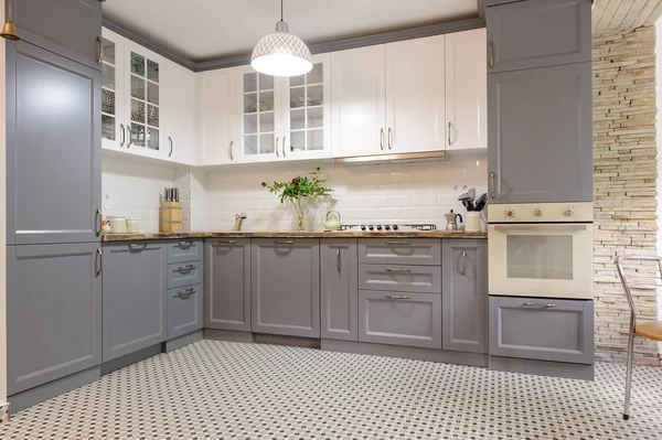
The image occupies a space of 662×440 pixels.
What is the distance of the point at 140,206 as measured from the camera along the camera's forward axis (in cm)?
396

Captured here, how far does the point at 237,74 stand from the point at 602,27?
287 centimetres

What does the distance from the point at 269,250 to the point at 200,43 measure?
1.85 m

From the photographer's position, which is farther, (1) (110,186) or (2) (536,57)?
(1) (110,186)

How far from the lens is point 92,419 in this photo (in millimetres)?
2264

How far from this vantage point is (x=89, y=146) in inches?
109

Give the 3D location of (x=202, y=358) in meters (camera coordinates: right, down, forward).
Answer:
(-0.92, 0.99, 3.28)

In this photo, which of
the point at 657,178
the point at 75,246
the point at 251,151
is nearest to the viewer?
the point at 75,246

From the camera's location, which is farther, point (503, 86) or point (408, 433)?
point (503, 86)

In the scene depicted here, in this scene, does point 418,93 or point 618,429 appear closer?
point 618,429

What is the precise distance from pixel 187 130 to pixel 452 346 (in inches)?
113

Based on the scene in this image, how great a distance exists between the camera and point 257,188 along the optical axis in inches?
172

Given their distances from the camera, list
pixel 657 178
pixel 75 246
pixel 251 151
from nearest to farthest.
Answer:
pixel 75 246, pixel 657 178, pixel 251 151

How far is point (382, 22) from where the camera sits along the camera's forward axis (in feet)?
11.5

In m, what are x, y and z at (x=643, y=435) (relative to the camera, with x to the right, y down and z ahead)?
(1.42, 0.98, 2.08)

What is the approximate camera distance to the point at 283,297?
3.60 meters

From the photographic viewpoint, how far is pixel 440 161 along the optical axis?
3.78 m

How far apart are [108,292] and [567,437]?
8.73 ft

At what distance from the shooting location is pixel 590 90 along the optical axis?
280 centimetres

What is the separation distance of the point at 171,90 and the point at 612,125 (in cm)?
346

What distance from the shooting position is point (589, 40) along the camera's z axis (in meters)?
2.79

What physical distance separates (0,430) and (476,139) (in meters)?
3.31

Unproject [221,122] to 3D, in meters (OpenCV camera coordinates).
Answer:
(-1.00, -0.89, 4.18)
